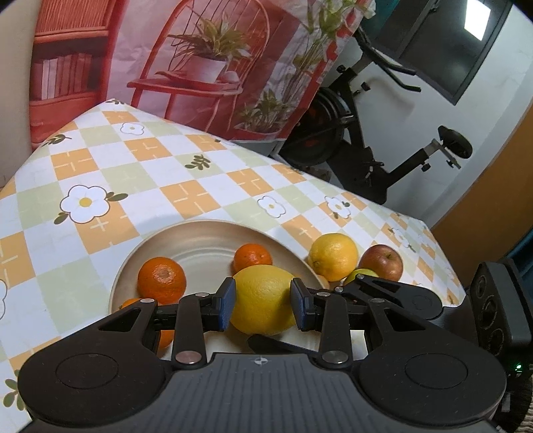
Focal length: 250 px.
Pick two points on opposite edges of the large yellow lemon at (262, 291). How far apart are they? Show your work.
Actual size ≈ 4.9 cm
Edges: (262, 334), (263, 264)
Apparent size = √((263 − 262)² + (334 − 264)²) = 70 px
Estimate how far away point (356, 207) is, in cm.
47.4
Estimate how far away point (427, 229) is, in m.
0.630
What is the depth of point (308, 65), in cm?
95.5
